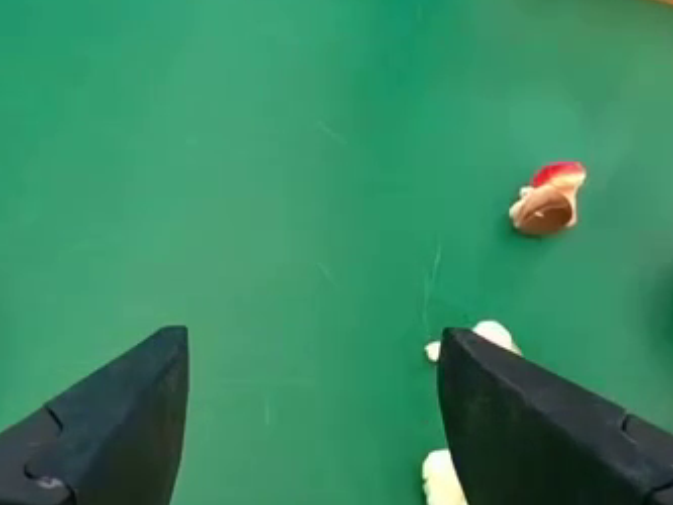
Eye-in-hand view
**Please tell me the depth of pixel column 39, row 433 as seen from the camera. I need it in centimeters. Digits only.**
6.6

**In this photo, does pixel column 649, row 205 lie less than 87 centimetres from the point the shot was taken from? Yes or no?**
yes

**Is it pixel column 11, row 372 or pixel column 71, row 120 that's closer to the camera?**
pixel column 11, row 372

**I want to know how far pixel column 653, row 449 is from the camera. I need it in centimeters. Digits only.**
6.8

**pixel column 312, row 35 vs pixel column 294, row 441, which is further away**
pixel column 312, row 35

